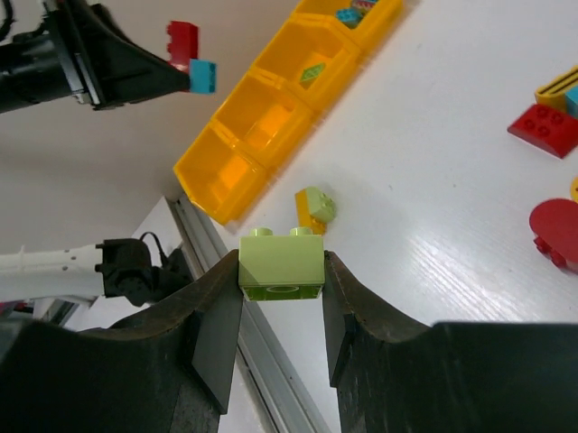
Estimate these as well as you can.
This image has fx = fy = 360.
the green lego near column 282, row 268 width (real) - 3.1 centimeters
